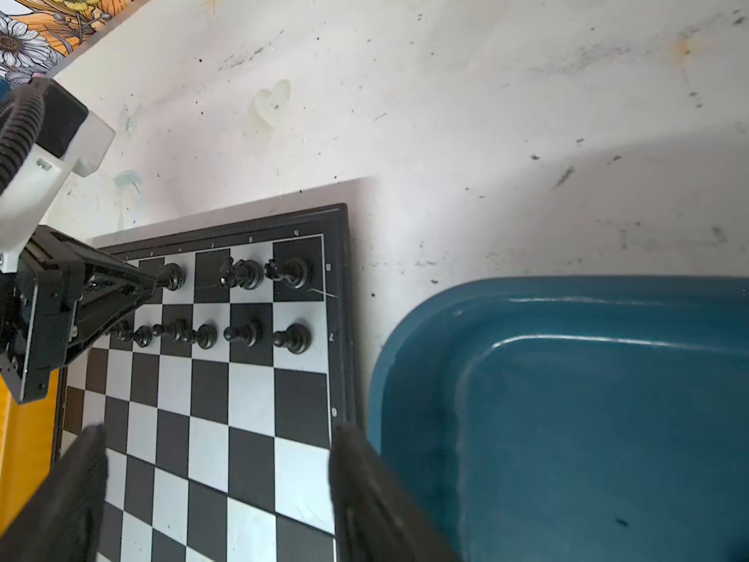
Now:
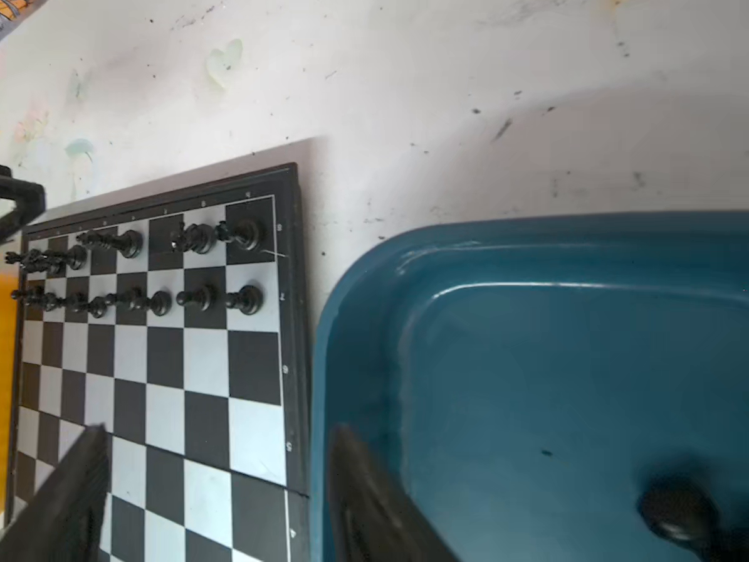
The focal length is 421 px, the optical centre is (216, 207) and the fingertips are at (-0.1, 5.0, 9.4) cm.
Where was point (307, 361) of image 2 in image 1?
[357, 405]
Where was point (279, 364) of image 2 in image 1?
[328, 406]
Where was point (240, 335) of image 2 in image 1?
[287, 373]
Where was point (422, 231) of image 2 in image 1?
[483, 282]
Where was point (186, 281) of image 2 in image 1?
[232, 316]
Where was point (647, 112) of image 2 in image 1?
[725, 165]
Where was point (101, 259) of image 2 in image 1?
[148, 290]
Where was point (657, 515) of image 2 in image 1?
out of view
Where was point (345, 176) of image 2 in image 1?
[396, 218]
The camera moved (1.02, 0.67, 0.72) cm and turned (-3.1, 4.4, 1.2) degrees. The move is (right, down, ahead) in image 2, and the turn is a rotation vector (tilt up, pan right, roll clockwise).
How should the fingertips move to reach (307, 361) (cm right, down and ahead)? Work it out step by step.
Match in image 1: (357, 405)
Lens distortion: small
Corrected for the turn = (357, 405) rotated by (3.1, -4.4, -1.2) degrees = (323, 371)
Parallax in x = 323 - 307 = 16 px
Pixels from centre = 323 - 216 = 107 px
Depth = (focal length × move right - pixels from centre × move ahead) / parallax = (421 × 1.02 - 107 × 0.72) / 16 = (429.42 - 77.04) / 16 = 352.38 / 16 = 22.0 cm
Right of the camera ≈ 4.7 cm
Down from the camera ≈ 7.5 cm
From the fingertips = (right, down, depth) - fingertips = (4.7, 7.5, 22.0) - (-0.1, 5.0, 9.4) = (4.8, 2.5, 12.6) cm
Would closing now pinch that exact spot? no
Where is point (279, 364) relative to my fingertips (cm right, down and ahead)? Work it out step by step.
Match in image 1: (328, 406)
Lens distortion: small
Corrected for the turn = (328, 406) rotated by (3.1, -4.4, -1.2) degrees = (296, 374)
Parallax in x = 296 - 279 = 17 px
Pixels from centre = 296 - 216 = 80 px
Depth = (focal length × move right - pixels from centre × move ahead) / parallax = (421 × 1.02 - 80 × 0.72) / 17 = (429.42 - 57.6) / 17 = 371.82 / 17 = 21.9 cm
Right of the camera ≈ 3.3 cm
Down from the camera ≈ 7.6 cm
From the fingertips = (right, down, depth) - fingertips = (3.3, 7.6, 21.9) - (-0.1, 5.0, 9.4) = (3.4, 2.6, 12.5) cm
Would closing now pinch that exact spot? no
